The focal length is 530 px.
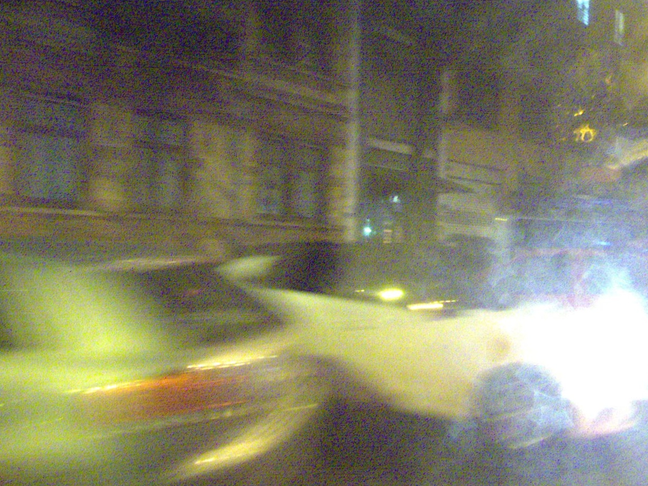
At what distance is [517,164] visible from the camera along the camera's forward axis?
19352 millimetres

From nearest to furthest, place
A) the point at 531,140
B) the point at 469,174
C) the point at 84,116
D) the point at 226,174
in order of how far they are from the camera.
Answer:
the point at 84,116, the point at 226,174, the point at 469,174, the point at 531,140

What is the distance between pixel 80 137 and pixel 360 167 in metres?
7.12

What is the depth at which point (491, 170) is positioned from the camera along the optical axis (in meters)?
18.6

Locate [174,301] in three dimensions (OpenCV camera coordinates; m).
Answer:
(-0.74, 0.28, 2.70)

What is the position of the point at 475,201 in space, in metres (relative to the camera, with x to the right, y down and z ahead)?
(5.29, -1.39, 18.14)

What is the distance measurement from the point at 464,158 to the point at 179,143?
967 cm

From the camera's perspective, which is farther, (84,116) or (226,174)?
(226,174)

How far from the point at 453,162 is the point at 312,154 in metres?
5.04

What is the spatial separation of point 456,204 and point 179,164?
9583mm

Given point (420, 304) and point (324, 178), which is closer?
point (420, 304)

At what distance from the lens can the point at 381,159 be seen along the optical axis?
1569 cm

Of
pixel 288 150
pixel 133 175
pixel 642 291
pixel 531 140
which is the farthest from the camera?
pixel 531 140

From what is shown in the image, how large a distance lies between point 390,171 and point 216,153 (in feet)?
19.2

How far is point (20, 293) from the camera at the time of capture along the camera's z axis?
6.90 feet

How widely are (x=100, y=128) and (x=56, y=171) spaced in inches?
213

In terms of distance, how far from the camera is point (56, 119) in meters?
12.8

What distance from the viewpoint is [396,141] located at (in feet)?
52.2

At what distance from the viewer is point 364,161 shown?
14.6 meters

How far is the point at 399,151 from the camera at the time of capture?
16.1m

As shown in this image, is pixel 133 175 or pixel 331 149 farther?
pixel 133 175

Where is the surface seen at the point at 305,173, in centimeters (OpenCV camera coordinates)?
(-52, -197, 1576)

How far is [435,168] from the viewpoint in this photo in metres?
16.9
